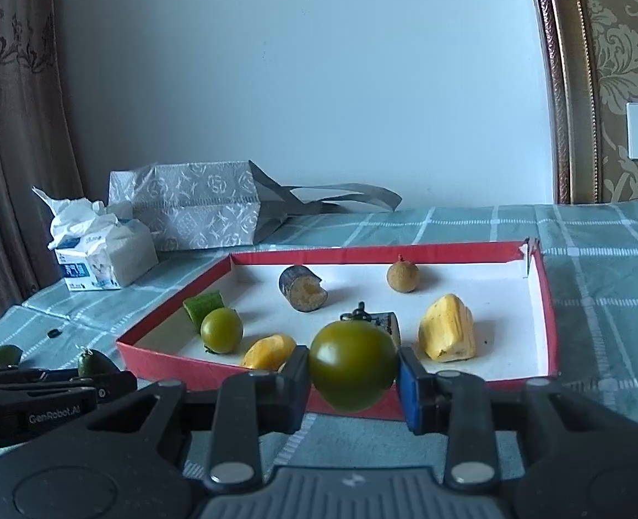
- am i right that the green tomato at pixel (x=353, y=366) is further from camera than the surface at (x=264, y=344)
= no
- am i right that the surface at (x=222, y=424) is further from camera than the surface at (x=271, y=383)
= no
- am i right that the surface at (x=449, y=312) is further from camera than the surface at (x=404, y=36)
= no
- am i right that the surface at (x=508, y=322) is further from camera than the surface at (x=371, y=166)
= no
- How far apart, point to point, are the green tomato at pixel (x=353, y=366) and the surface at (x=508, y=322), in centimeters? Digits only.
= 21.3
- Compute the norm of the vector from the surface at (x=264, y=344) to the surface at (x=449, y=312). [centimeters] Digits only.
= 12.7
